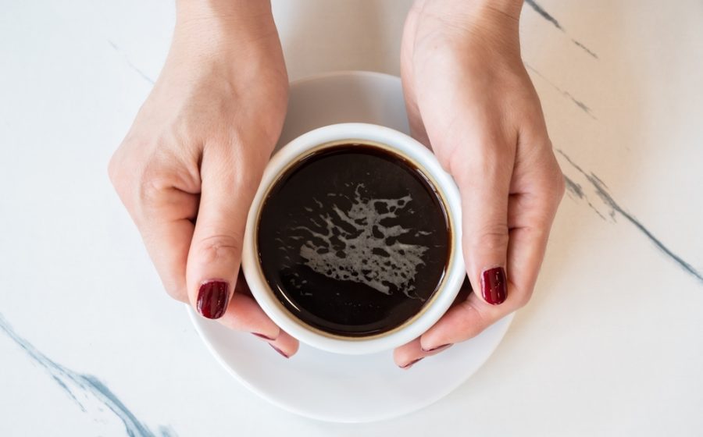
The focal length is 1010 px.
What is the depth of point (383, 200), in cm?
42.0
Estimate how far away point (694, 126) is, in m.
0.466
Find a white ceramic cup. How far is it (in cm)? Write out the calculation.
Position in the image: (390, 145)
Edges: (349, 353), (365, 123)
Size in the image = √((365 - 349)² + (353 - 123)²) = 231 px
True size ≈ 9.2 cm
Depth = focal length × true size / size in the image = 1010 × 9.2 / 231 = 40.2 cm
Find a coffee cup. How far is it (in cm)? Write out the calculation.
Position in the image: (355, 239)
Edges: (351, 353), (356, 123)
Size in the image = √((356 - 351)² + (353 - 123)²) = 230 px
True size ≈ 9.4 cm
Depth = focal length × true size / size in the image = 1010 × 9.4 / 230 = 41.3 cm
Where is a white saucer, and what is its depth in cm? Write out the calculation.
Position in the image: (326, 369)
Edges: (343, 72), (347, 421)
Size in the image = √((347 - 343)² + (421 - 72)²) = 349 px
True size ≈ 14.8 cm
Depth = focal length × true size / size in the image = 1010 × 14.8 / 349 = 42.8 cm
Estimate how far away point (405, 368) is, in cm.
42.9
